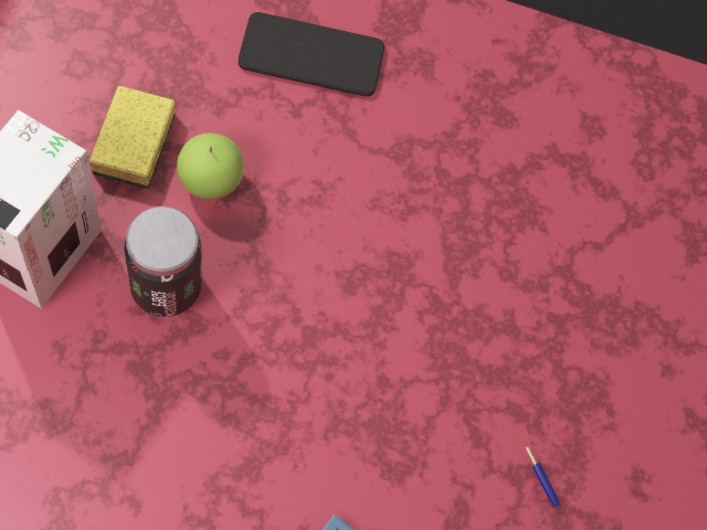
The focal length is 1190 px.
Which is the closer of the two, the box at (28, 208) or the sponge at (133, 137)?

The box.

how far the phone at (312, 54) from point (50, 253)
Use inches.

14.5 inches.

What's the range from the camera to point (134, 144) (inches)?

46.1 inches.

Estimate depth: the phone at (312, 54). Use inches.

49.5 inches.

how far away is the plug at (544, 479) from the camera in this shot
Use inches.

43.5 inches.

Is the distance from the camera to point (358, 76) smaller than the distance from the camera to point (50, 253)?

Nope.

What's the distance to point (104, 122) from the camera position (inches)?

46.4 inches.

